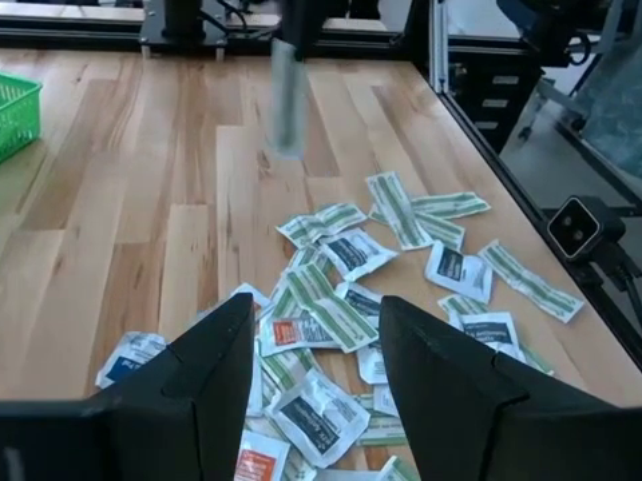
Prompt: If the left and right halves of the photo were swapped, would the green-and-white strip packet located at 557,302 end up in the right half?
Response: No

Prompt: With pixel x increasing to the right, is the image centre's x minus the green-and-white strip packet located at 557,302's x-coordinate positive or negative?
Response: Negative

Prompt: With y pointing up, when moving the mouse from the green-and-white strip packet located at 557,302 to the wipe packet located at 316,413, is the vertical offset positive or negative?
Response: Negative

